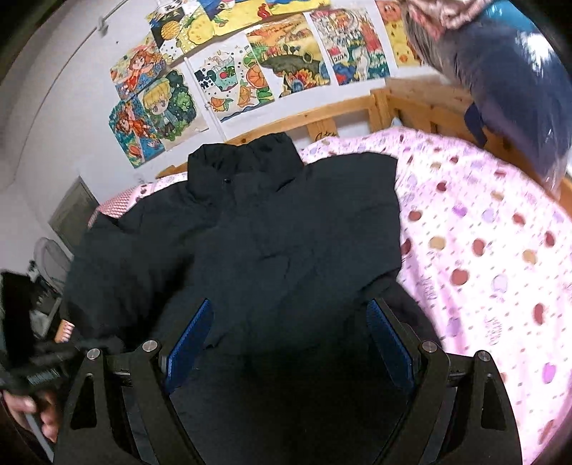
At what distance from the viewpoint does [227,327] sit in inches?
7.64

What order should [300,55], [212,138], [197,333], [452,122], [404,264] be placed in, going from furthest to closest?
[212,138] → [300,55] → [452,122] → [404,264] → [197,333]

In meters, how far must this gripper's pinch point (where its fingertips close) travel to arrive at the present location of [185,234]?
0.240

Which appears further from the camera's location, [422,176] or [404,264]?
[422,176]

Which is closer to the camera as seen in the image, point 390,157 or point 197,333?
point 197,333

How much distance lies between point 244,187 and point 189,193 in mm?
109

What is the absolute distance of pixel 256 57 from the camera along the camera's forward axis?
664mm

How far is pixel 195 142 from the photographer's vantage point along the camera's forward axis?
0.872 metres

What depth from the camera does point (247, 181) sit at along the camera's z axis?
1.192 ft

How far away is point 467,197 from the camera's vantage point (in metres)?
0.189

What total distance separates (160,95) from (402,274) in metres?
1.094

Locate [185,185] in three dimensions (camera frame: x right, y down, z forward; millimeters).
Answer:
(-203, -105, 377)

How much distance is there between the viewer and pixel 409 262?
0.616 feet

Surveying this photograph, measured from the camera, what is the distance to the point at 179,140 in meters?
0.852

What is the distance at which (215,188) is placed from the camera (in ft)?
1.205

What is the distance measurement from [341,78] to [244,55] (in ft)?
1.414

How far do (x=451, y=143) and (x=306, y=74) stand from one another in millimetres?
764

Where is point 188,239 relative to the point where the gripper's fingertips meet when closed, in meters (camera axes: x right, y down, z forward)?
(-0.148, -0.038, 0.163)

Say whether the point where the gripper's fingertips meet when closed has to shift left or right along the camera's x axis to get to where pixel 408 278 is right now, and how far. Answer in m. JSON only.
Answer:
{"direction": "right", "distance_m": 0.106}

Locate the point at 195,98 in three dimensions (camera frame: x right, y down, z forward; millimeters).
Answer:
(-416, -619, 742)

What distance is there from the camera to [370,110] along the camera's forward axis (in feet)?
2.651

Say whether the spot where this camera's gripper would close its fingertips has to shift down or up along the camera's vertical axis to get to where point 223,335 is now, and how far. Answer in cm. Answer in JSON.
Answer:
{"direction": "down", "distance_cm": 5.4}

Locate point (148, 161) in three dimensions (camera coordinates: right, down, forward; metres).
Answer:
(-0.719, -0.400, 0.886)

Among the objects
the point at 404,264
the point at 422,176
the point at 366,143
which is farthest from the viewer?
the point at 366,143

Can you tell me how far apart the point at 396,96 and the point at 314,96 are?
14.00 inches

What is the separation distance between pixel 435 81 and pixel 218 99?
0.838 m
